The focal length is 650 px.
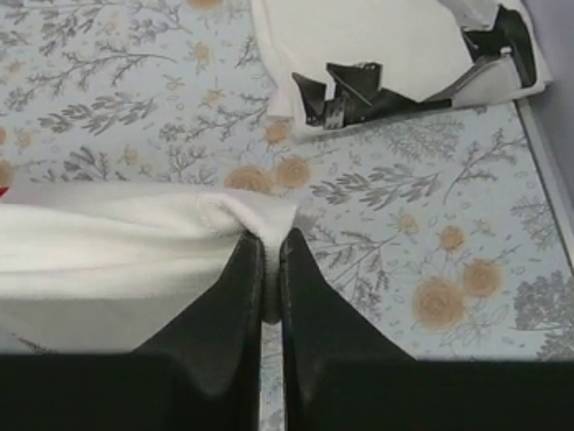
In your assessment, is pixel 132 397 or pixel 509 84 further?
pixel 509 84

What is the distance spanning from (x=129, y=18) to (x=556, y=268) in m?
0.438

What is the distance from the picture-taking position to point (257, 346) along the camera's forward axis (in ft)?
0.274

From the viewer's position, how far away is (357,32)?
555 millimetres

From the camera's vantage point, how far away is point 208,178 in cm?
55.4

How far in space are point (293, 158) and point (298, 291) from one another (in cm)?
45.6

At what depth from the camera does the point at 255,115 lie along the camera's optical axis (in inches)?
22.34

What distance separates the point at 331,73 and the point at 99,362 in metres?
0.532

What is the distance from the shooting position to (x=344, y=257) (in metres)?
0.534

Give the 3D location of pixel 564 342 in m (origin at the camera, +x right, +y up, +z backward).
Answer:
(0.215, -0.098, -0.511)

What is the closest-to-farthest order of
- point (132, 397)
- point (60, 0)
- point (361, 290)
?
point (132, 397), point (361, 290), point (60, 0)

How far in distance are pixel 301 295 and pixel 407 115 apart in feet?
1.578

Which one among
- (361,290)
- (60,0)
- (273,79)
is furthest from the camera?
(60,0)

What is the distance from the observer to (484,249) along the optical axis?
20.91 inches

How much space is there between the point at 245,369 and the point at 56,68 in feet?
1.884

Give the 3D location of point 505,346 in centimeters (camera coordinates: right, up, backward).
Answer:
(16.9, -10.0, -51.2)

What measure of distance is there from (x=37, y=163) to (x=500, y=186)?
0.400m

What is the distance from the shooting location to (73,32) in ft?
1.953

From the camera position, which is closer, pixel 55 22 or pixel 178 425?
pixel 178 425

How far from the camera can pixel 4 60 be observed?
590 millimetres

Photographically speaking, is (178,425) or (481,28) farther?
(481,28)

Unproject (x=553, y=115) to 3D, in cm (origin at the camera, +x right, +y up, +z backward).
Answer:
(23.6, 8.8, -56.7)

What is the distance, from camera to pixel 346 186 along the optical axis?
0.548m
